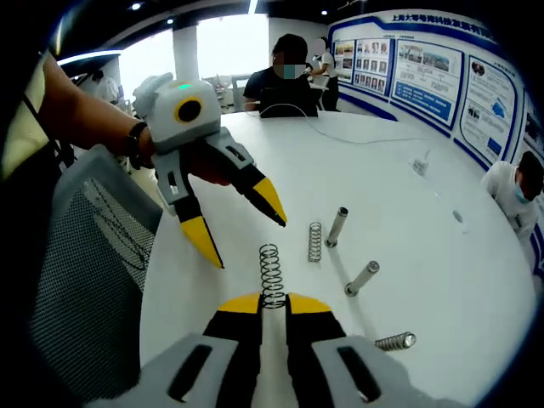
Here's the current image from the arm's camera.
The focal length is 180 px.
Question: How far is the surface at <355, 108> away from the surface at <407, 257>?
Answer: ~148.9 inches

Question: which one closer to camera, the surface at <172, 147> or the surface at <337, 264>?
Answer: The surface at <172, 147>

Question: Estimate the camera's range to the surface at <169, 237>.
Answer: ~8.8 inches

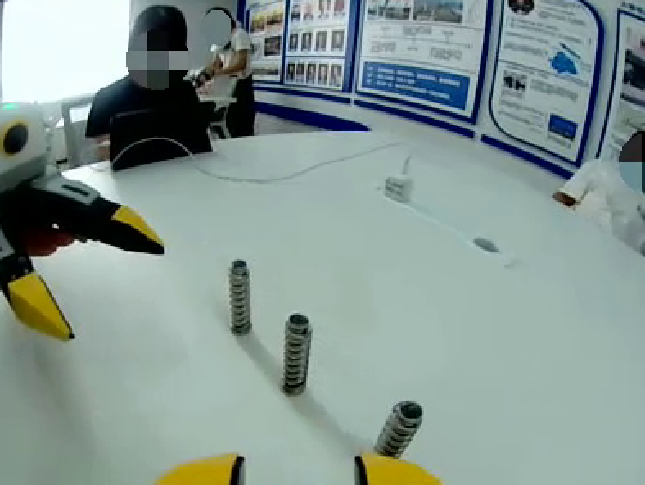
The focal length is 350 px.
Question: How far is the surface at <541, 210> away from the surface at <193, 12>?
Answer: ~189.6 inches

Question: which one closer to camera, the surface at <239, 94> or the surface at <349, 343>?
Answer: The surface at <349, 343>

Question: Estimate the camera's range to the surface at <541, 210>.
Answer: ~26.9 inches

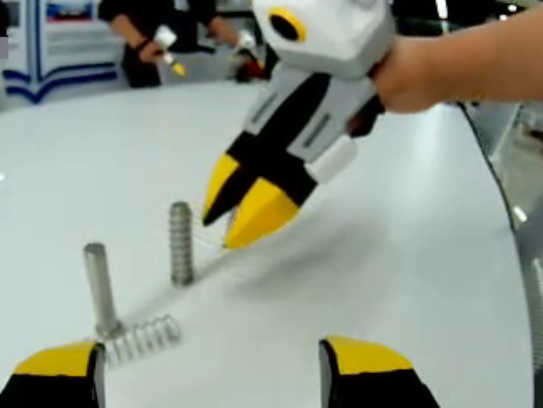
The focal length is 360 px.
Question: How far is the surface at <277, 239> away from the surface at <391, 155>?
Answer: ~14.3 inches

Question: which one closer to camera, the surface at <391, 155> or the surface at <250, 360>?
Answer: The surface at <250, 360>

Question: Estimate the camera's range to the surface at <277, 239>.
Answer: ~12.1 inches

